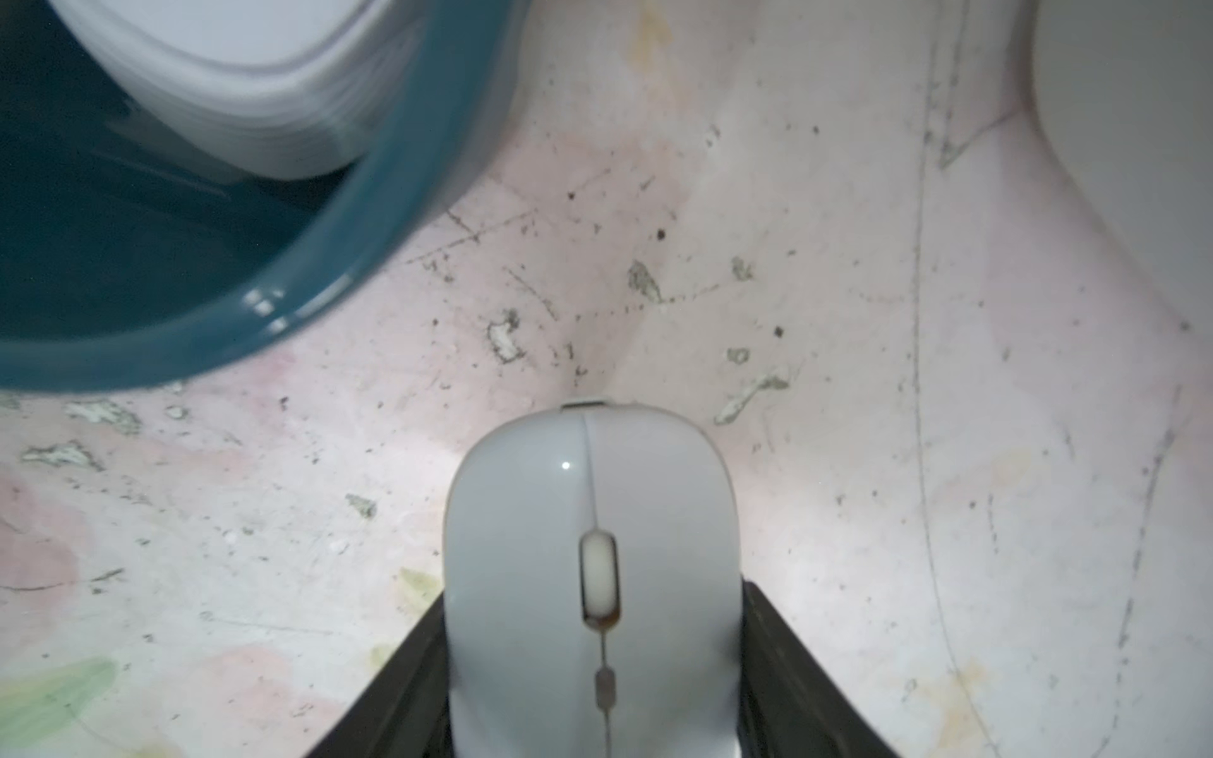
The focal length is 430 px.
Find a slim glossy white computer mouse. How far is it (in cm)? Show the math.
Location: (596, 543)
Opposite edges: (445, 580), (741, 580)
Size in pixels = 741 - 445 = 296 px
Physical size ≈ 5.3 cm
Depth = focal length × physical size / size in pixels = 430 × 5.3 / 296 = 7.7 cm
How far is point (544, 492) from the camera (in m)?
0.072
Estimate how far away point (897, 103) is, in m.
0.095
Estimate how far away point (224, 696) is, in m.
0.144
